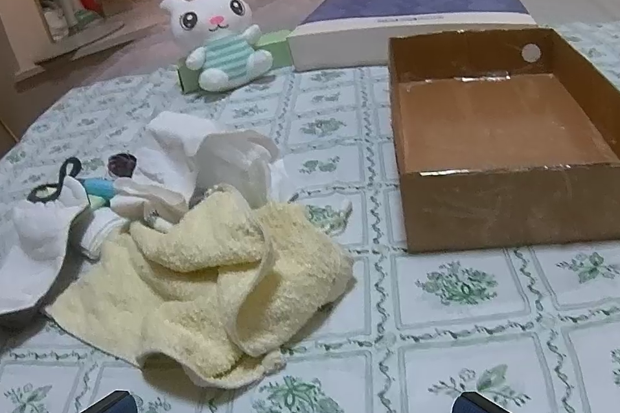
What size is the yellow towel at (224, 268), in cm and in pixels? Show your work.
True size ≈ 14.3 cm
Opposite edges: (141, 364), (282, 203)
Size in the image = √((282 - 141)² + (364 - 203)²) = 214 px
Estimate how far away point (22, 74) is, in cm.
152.2
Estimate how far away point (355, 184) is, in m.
0.417
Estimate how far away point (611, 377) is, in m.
0.224
